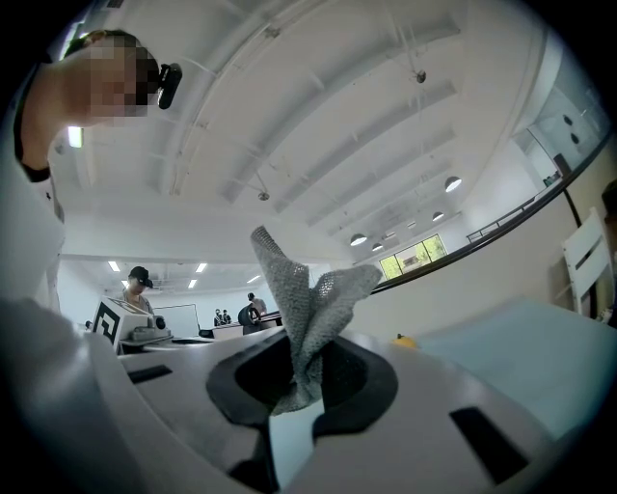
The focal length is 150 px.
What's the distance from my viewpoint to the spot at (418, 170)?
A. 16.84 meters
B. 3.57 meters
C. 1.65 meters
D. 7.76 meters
B
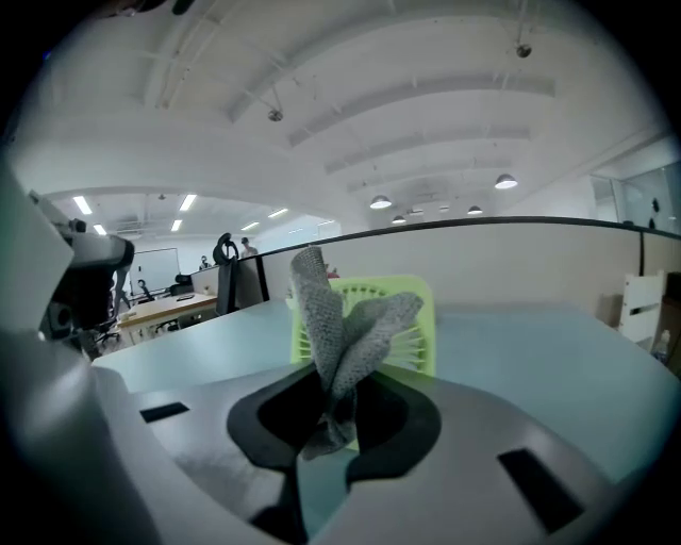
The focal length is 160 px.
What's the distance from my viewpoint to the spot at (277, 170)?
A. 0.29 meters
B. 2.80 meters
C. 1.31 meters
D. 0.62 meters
B
